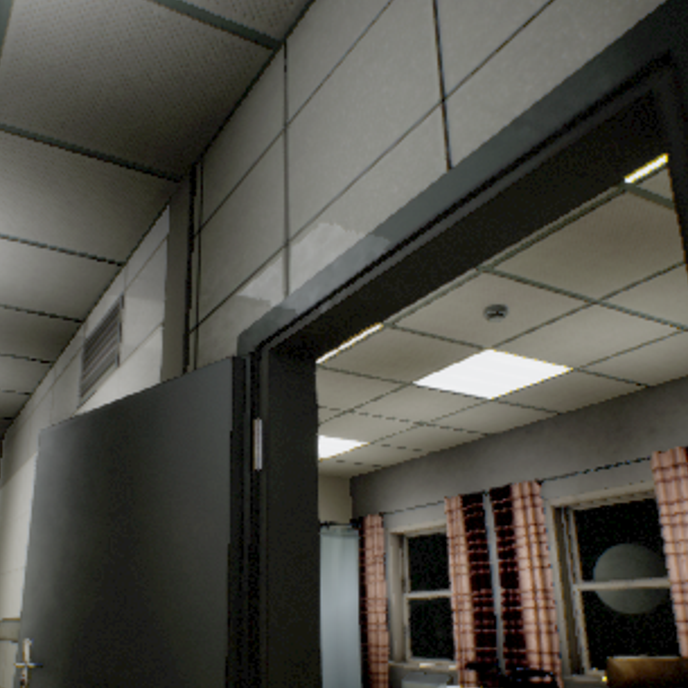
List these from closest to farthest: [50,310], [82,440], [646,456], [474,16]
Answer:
[474,16]
[82,440]
[50,310]
[646,456]

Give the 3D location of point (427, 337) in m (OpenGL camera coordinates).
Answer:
(0.61, 0.03, -5.73)

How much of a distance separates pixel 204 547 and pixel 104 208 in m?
2.21

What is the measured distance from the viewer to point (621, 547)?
7157 millimetres

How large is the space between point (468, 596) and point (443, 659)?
1111mm

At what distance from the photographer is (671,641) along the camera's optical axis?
6513mm

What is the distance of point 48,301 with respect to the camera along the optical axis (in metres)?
4.84

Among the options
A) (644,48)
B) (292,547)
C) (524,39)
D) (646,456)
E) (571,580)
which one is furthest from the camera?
(571,580)

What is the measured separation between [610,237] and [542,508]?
156 inches

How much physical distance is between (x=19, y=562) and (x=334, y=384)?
10.7 ft

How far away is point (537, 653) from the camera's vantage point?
7.21 metres

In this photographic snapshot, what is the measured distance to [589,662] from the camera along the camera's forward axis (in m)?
7.09

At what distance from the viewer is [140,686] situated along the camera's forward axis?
237 cm

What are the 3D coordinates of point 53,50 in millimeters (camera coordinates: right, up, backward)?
(-1155, 1146, -2809)

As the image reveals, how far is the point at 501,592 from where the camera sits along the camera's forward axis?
7.76 meters

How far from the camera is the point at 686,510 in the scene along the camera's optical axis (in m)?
6.32

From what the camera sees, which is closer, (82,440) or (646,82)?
(646,82)

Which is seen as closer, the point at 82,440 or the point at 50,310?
the point at 82,440

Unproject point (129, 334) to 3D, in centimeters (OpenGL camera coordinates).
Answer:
(-126, 4, -410)

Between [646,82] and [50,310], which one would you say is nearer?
[646,82]

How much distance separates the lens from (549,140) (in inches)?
62.3

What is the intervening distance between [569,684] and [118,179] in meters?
6.33

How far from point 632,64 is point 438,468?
26.6 ft
